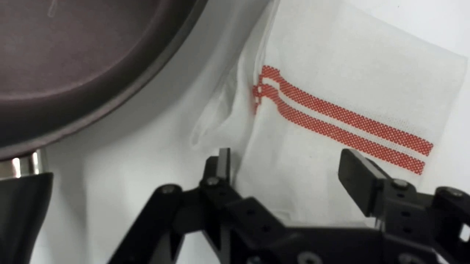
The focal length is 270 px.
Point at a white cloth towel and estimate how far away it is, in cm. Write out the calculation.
Position in the image: (345, 84)
Opposite edges: (230, 72), (425, 162)
Span in the image = sqrt((425 - 230)^2 + (162 - 72)^2) = 215 px
Actual span ≈ 16.9 cm
Depth = focal length * actual span / span in the image = 270 * 16.9 / 215 = 21.2 cm
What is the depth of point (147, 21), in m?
0.205
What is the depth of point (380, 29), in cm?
21.1
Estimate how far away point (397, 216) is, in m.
0.094
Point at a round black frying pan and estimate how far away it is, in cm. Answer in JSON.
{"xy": [87, 48], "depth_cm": 20.2}
